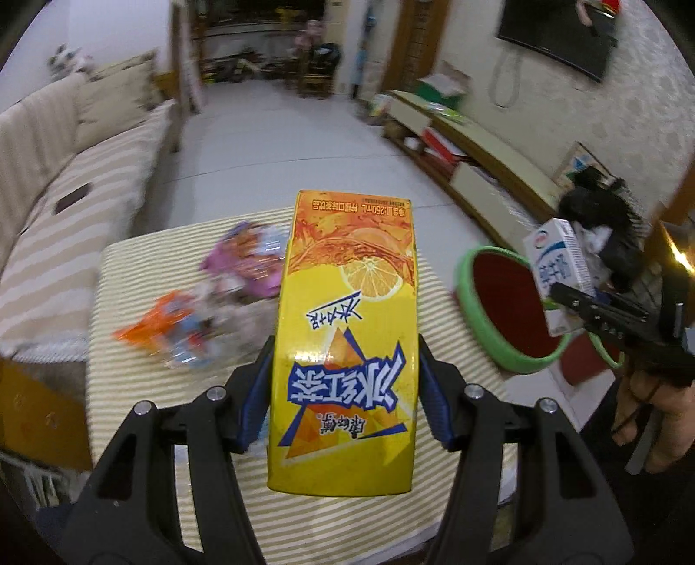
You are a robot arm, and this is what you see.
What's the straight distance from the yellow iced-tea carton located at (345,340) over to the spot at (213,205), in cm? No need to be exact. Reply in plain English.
distance from the yellow iced-tea carton located at (345,340) to the spot at (213,205) is roughly 126 centimeters
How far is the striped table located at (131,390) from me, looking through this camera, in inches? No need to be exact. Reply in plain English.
The striped table located at (131,390) sits 9 inches from the camera.
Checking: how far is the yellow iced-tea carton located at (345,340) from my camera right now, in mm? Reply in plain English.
From where the picture was taken, the yellow iced-tea carton located at (345,340) is about 98 millimeters away.
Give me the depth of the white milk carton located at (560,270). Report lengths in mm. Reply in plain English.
The camera is separated from the white milk carton located at (560,270) by 189 millimeters.
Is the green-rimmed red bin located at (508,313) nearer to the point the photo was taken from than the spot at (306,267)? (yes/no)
no
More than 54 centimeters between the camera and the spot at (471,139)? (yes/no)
yes
